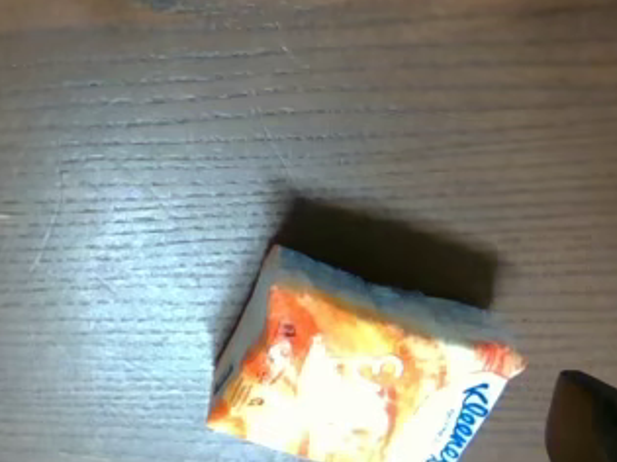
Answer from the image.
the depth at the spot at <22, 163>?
Depth: 6.5 inches.
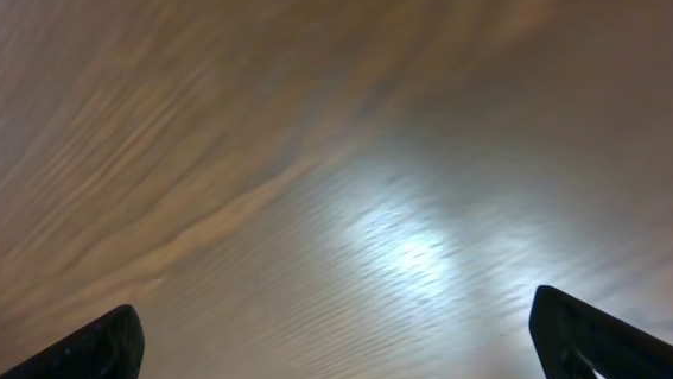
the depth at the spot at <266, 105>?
Depth: 8.6 inches.
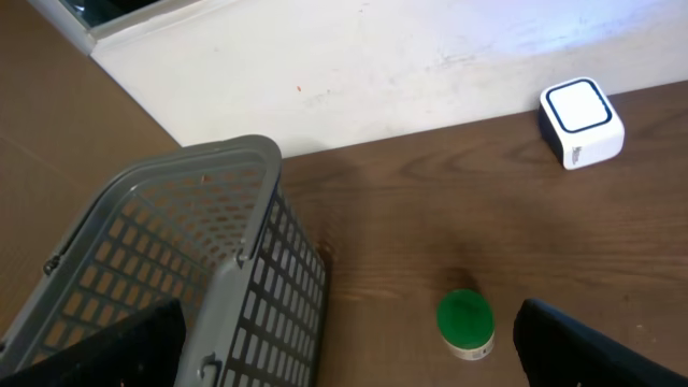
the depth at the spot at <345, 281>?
Depth: 23.0 inches.
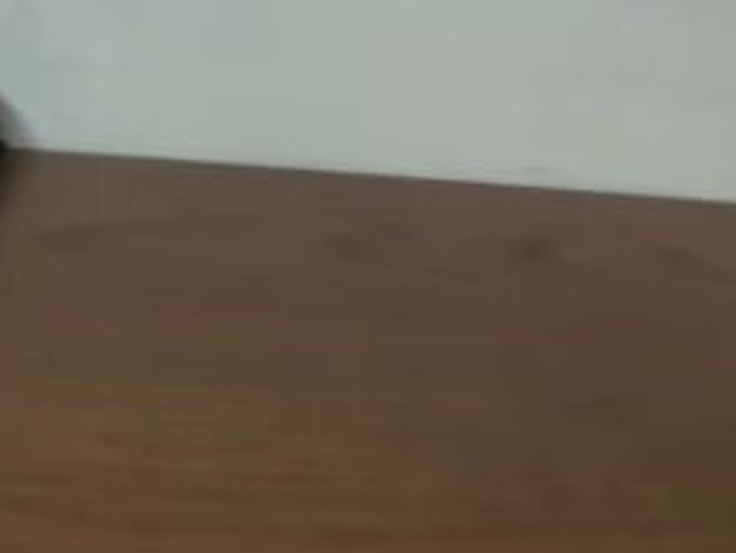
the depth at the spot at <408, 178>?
Depth: 24.5 inches.
